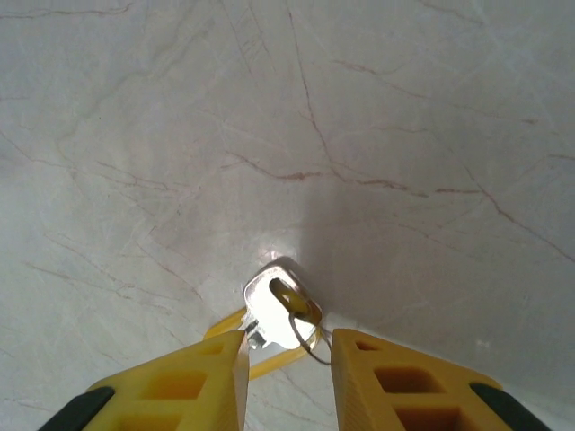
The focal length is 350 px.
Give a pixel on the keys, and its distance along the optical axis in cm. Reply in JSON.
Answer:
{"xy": [280, 314], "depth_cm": 10.8}

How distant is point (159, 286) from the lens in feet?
0.426

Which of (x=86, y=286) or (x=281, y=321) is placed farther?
(x=86, y=286)

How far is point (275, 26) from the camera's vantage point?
9.1 centimetres

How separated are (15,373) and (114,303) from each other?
99 mm

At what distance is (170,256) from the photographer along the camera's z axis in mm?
124

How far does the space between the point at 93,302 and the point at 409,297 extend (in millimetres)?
125

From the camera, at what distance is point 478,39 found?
0.247 feet

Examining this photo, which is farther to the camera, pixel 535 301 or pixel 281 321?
pixel 281 321

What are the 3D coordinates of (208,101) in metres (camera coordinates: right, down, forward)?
(-0.022, -0.034, 0.103)

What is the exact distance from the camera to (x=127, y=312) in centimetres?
14.0

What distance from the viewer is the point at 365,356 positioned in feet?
0.242

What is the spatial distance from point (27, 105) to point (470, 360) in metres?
0.172

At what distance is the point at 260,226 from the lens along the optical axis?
10.7 cm

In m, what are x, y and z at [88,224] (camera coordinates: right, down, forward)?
(-0.075, 0.003, 0.136)

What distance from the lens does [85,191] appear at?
132mm

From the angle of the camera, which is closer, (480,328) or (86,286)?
(480,328)
